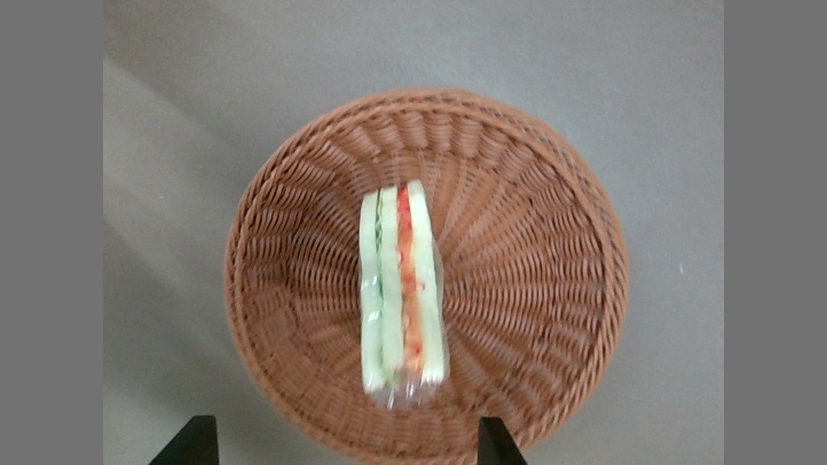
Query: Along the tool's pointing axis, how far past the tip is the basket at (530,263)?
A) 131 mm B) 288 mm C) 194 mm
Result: C
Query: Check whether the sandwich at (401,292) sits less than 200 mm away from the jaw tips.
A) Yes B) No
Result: A
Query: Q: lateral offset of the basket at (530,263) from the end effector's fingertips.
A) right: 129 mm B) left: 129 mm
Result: A
